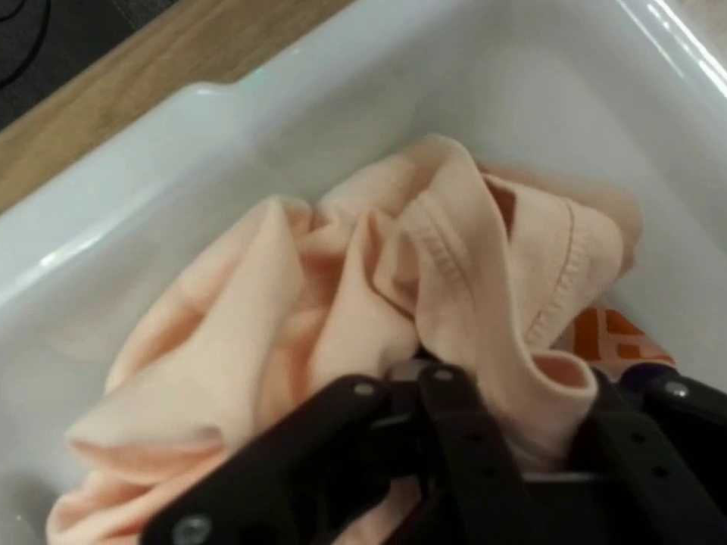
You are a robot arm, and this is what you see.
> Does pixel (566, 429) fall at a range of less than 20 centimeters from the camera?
Yes
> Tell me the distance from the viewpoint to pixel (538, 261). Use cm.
Around 13.4 centimeters.
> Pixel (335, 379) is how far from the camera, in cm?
Looks like 13.4 centimeters.
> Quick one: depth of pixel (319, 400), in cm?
11.6 centimeters from the camera.
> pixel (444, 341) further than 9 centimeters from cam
Yes
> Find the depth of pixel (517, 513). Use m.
0.076 meters, roughly.
